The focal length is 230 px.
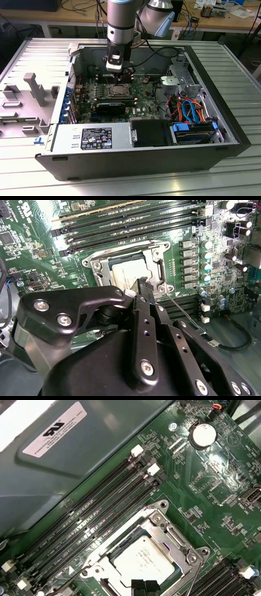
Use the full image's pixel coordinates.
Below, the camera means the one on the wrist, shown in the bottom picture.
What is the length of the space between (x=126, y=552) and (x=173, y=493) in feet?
0.219

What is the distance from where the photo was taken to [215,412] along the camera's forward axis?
18.9 centimetres

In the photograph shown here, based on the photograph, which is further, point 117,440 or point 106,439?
point 117,440

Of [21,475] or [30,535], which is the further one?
[30,535]

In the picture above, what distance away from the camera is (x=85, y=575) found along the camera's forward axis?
206 mm

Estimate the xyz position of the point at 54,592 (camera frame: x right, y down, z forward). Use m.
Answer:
(-0.070, 0.086, 0.207)

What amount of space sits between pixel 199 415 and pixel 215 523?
97mm

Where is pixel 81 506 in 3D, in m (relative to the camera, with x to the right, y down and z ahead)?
(-0.043, 0.007, 0.202)

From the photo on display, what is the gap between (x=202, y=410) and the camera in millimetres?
200

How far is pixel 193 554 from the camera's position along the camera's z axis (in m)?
0.197

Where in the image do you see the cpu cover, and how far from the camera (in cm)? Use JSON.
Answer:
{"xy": [175, 537], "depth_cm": 19.7}

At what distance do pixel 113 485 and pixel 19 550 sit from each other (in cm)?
10.4

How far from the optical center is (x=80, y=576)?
20.7cm

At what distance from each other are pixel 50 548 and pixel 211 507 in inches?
5.83

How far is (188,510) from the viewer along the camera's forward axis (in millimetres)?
202

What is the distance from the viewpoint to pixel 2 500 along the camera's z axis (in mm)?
115

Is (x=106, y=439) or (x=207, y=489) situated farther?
(x=207, y=489)

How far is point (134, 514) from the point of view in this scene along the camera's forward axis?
0.663 feet
